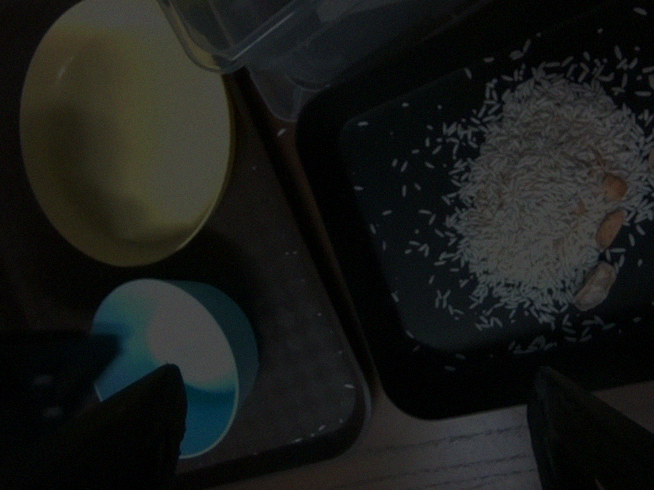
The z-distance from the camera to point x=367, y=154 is 27 cm.
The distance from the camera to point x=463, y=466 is 27 cm.
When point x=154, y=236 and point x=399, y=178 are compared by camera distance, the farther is point x=154, y=236.
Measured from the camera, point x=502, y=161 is 24 cm away.
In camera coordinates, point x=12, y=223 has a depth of 39 cm.
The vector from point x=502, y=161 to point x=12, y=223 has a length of 39 cm.
